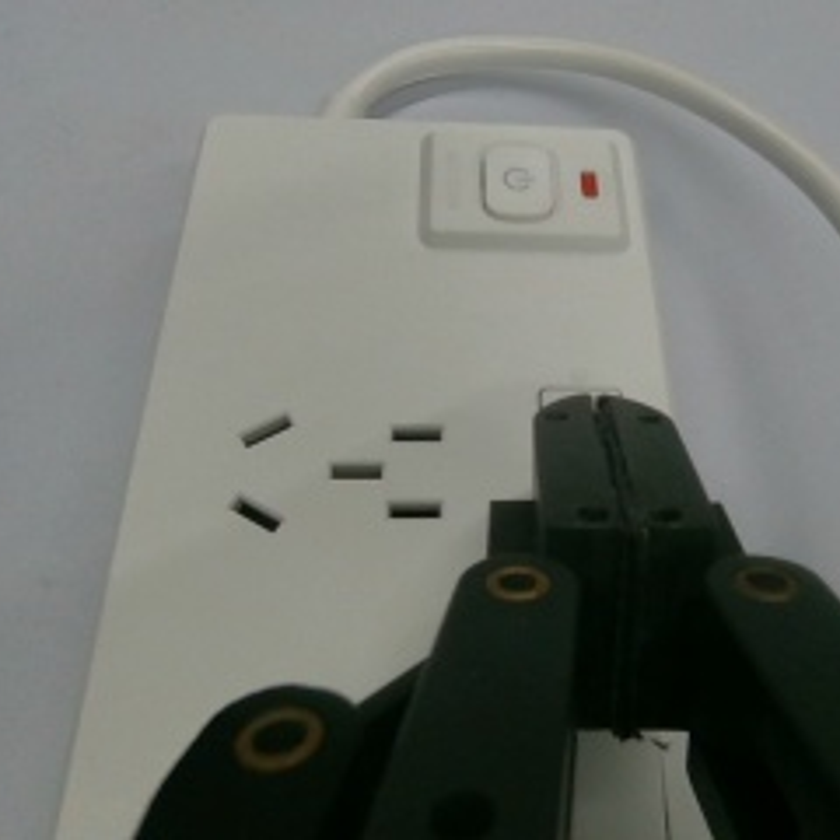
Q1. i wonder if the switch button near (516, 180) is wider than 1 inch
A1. No.

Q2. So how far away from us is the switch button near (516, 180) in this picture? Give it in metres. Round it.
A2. 0.14 metres or so.

